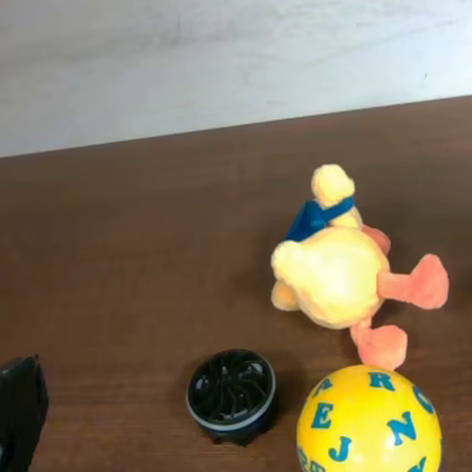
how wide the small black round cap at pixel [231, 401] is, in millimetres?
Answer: 51 millimetres
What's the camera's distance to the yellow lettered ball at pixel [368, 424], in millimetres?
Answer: 206 millimetres
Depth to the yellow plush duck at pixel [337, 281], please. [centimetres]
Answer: 28.5 centimetres
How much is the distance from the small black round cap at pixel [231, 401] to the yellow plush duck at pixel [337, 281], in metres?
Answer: 0.093 metres
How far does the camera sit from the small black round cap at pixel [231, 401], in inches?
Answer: 10.1 inches
